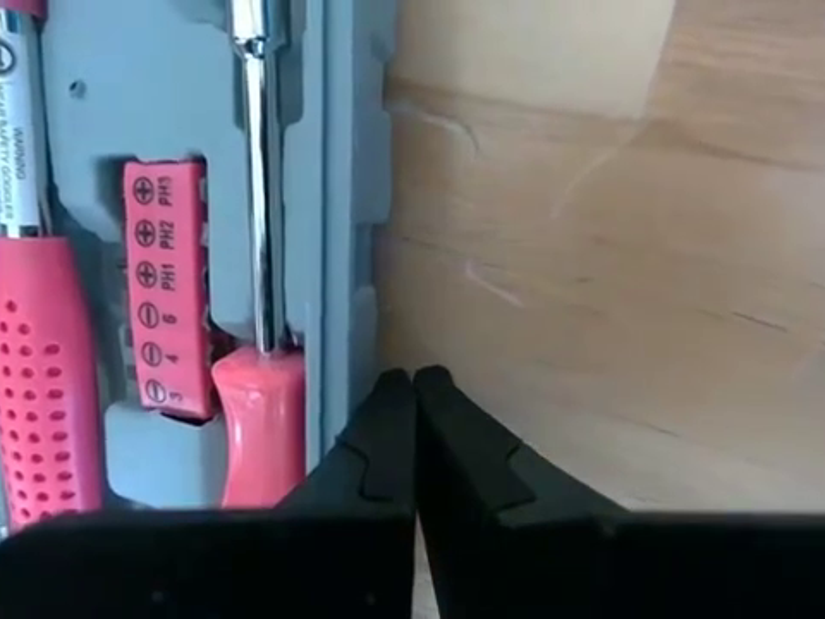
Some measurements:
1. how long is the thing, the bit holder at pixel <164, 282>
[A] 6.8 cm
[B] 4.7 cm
[B]
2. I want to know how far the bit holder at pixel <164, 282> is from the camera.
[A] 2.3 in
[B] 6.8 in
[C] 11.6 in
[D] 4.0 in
[D]
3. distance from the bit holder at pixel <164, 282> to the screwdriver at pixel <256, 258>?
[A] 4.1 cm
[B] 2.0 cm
[B]
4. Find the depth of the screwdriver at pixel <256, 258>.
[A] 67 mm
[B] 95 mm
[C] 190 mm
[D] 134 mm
[B]
